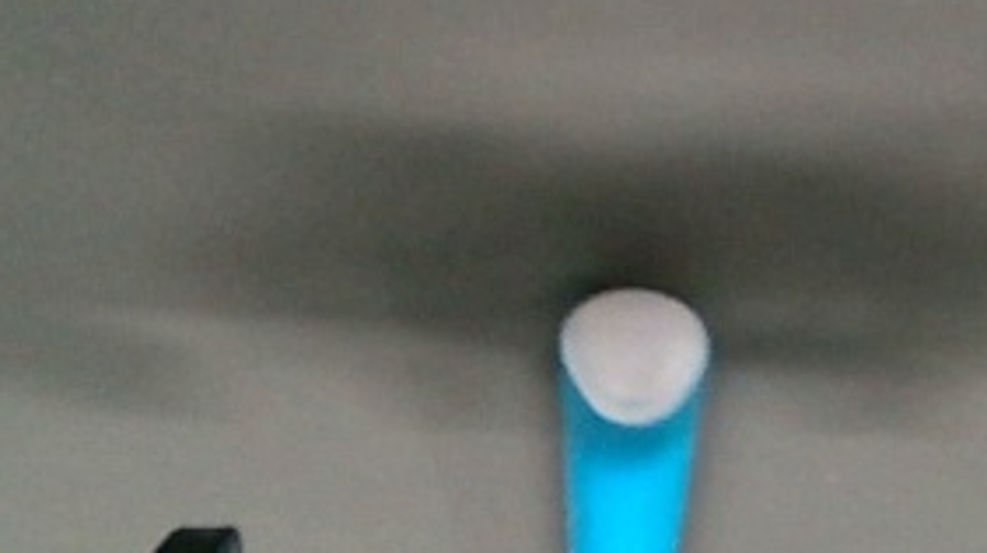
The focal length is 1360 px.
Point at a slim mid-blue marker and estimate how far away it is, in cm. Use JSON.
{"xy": [631, 348], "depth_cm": 14.2}
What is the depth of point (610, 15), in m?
0.109
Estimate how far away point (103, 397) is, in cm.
16.9
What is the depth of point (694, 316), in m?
0.145
